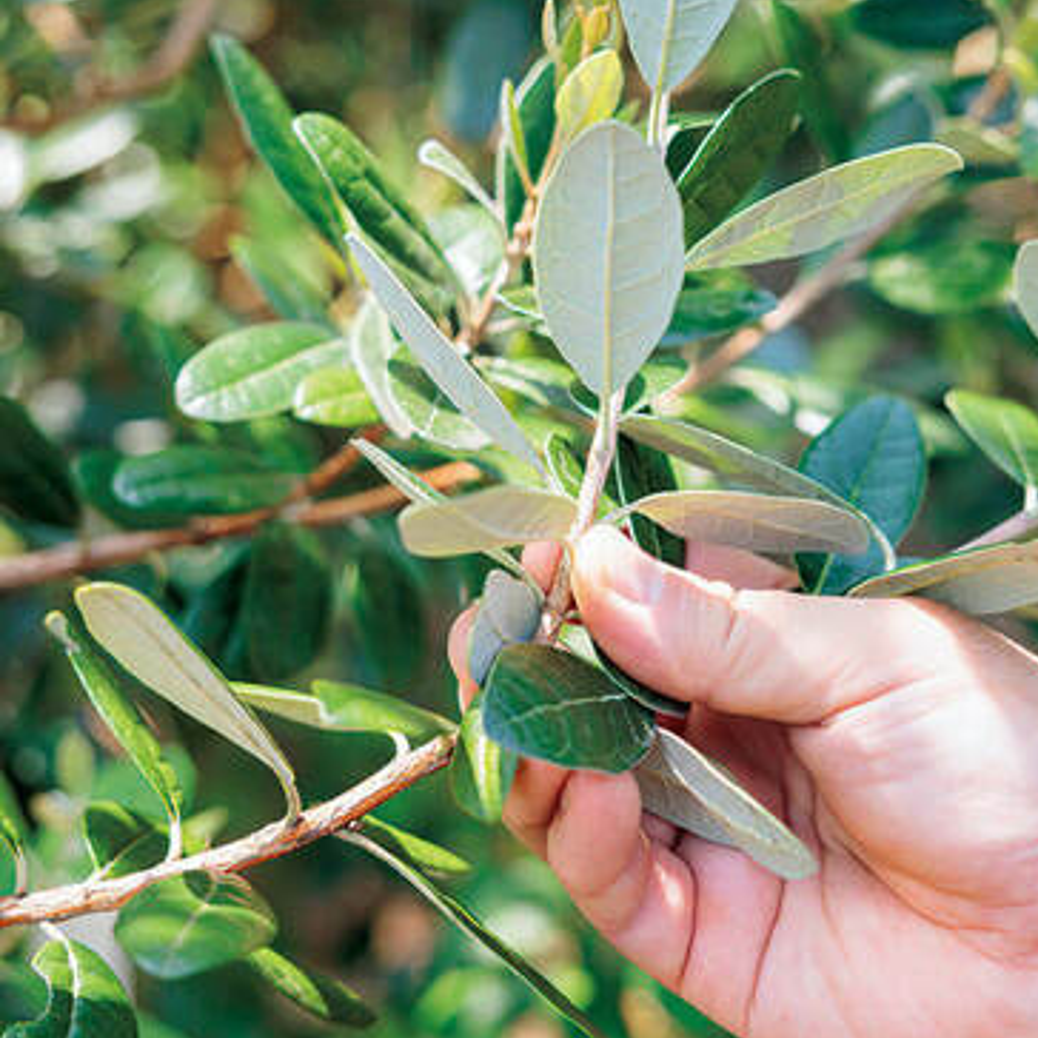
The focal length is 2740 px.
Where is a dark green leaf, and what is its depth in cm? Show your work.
Pixel: (275, 135)
Opposite edges: (218, 35), (340, 249)
Size in pixels = sqrt((340 - 218)^2 + (249 - 35)^2) = 246 px
True size ≈ 5.2 cm
Depth = focal length * true size / size in pixels = 2740 * 5.2 / 246 = 57.9 cm
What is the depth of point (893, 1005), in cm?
57.5
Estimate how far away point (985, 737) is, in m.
0.535
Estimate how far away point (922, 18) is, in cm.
66.1
